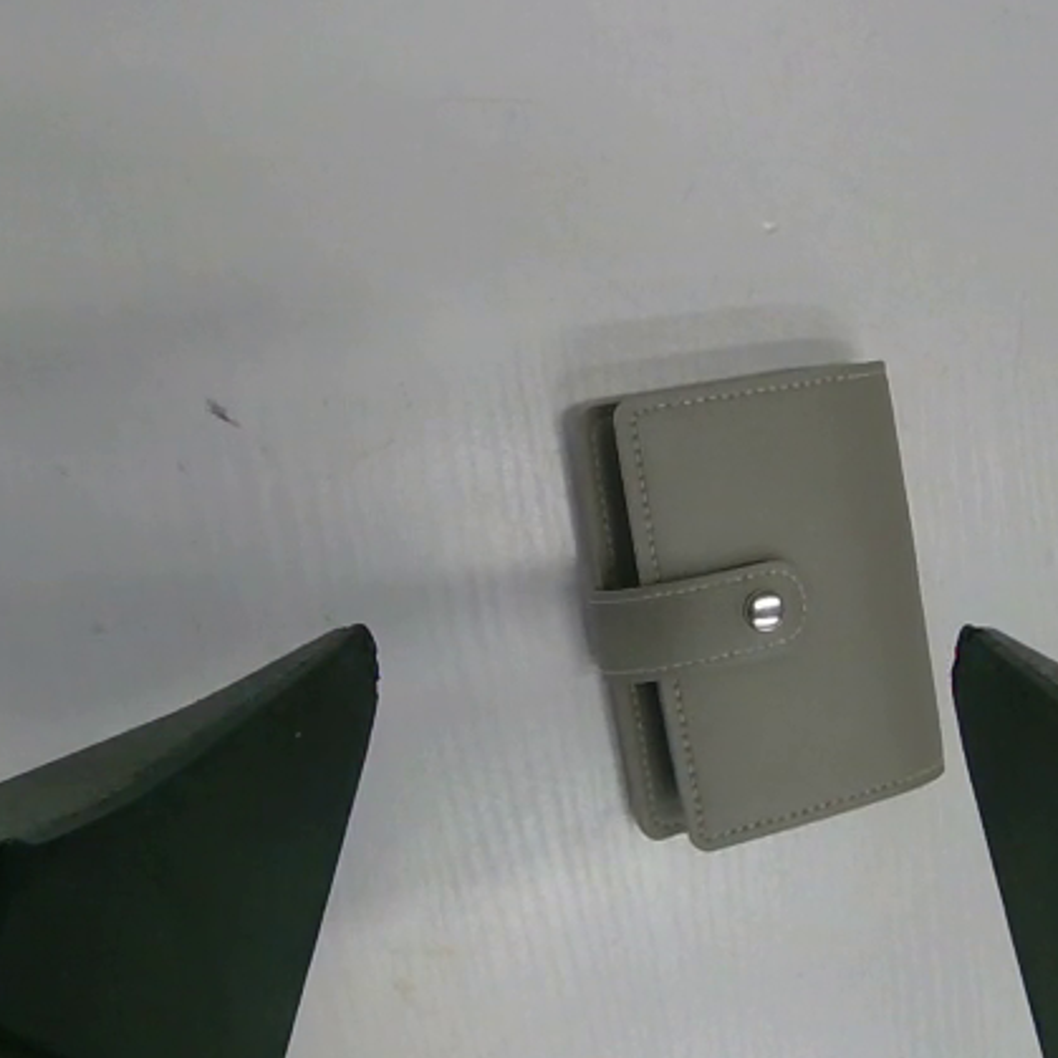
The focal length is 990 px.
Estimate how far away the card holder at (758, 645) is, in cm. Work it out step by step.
Actual span ≈ 10.3 cm
Edge pixels: (719, 381), (787, 826)
Span in pixels = √((787 − 719)² + (826 − 381)²) = 450 px
Distance = focal length × actual span / span in pixels = 990 × 10.3 / 450 = 22.7 cm
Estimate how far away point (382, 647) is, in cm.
22.0
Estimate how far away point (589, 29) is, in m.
0.226
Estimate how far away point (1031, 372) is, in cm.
26.7
